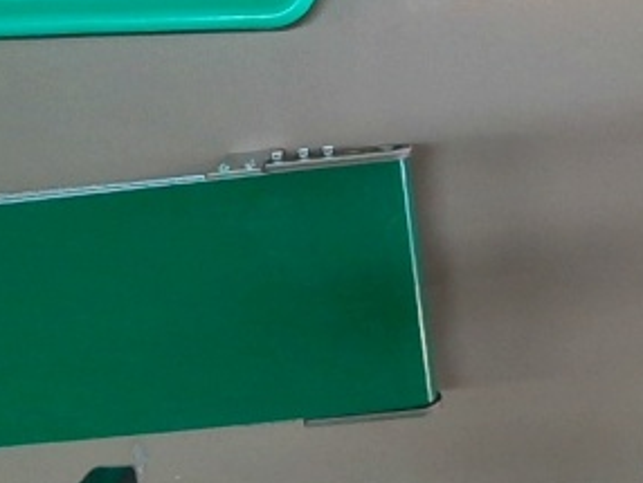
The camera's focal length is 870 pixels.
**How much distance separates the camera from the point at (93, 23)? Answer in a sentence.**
The camera is separated from the point at (93, 23) by 0.532 metres.

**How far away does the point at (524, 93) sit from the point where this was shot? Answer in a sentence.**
The image puts the point at (524, 93) at a depth of 0.527 metres.

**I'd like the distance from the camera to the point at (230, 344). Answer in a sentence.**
The point at (230, 344) appears at a camera distance of 0.524 metres.

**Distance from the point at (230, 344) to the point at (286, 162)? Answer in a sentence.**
The Euclidean distance from the point at (286, 162) to the point at (230, 344) measures 0.113 metres.

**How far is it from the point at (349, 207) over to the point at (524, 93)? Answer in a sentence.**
The straight-line distance between the point at (349, 207) and the point at (524, 93) is 0.136 metres.

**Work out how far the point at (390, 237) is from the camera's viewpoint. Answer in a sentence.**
From the viewpoint of this photo, the point at (390, 237) is 0.496 metres away.

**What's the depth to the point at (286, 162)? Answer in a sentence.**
The z-distance from the camera to the point at (286, 162) is 0.494 metres.

